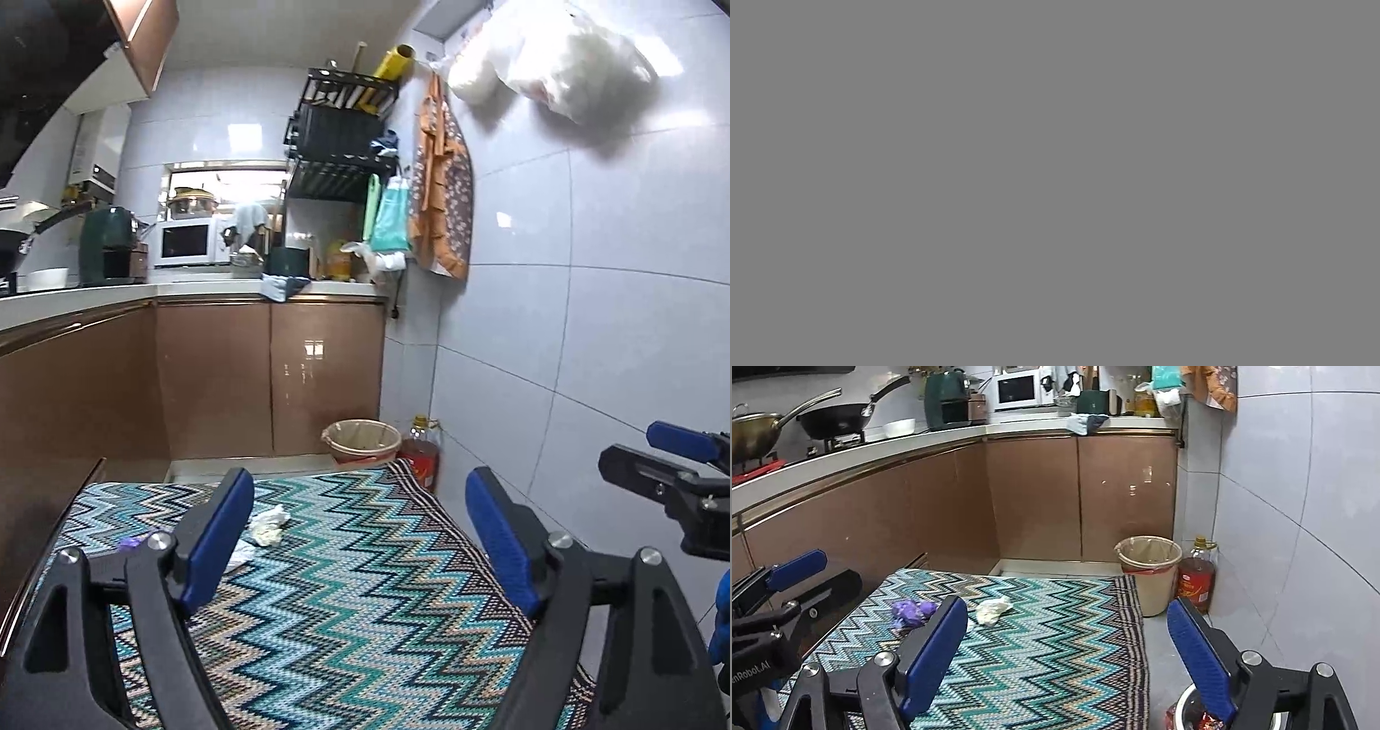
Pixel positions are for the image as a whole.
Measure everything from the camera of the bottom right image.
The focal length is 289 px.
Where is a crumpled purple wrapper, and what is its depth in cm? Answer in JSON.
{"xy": [911, 613], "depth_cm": 44.3}
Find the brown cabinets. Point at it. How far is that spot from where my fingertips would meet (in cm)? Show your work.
Where the fingertips would meet: at (1070, 602), depth: about 12.9 cm
Brown cabinets: at (1035, 501), depth: about 139.9 cm
Forward = object depth - fingertip depth = 139.9 - 12.9 = 127.0 cm
Right of the fingertips: about -15.9 cm
Down from the fingertips: about -14.0 cm
Distance = sqrt(forward^2 + right^2 + down^2) = sqrt(127.0^2 + (-15.9)^2 + (-14.0)^2) = 128.8 cm
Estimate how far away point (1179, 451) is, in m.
1.161
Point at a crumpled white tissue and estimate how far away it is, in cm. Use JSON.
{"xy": [992, 610], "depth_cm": 49.5}
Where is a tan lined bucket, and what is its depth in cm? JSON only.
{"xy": [1148, 571], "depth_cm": 105.4}
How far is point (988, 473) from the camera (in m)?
1.378
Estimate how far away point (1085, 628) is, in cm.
46.7
